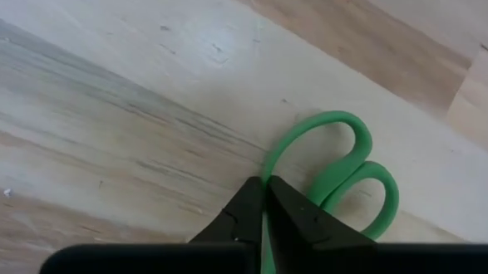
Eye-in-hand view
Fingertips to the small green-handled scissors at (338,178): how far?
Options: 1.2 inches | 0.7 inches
1.2 inches

